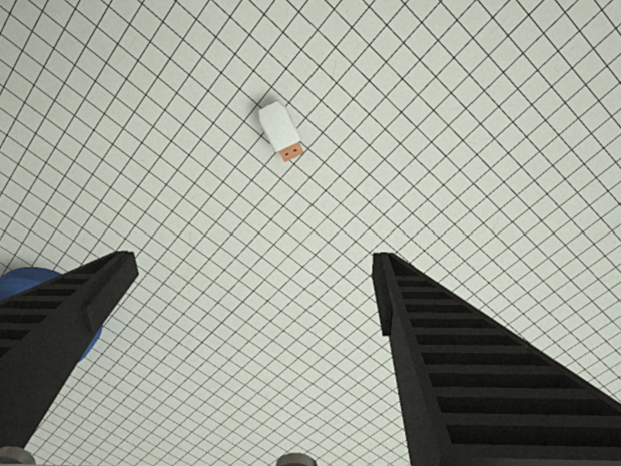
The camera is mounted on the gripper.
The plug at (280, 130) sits 26.2 centimetres from the camera.
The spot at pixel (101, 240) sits 31.3 centimetres from the camera.
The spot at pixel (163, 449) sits 41.7 centimetres from the camera.
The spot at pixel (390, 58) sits 25.1 centimetres from the camera.
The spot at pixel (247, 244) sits 31.0 centimetres from the camera.
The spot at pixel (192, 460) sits 42.3 centimetres from the camera.
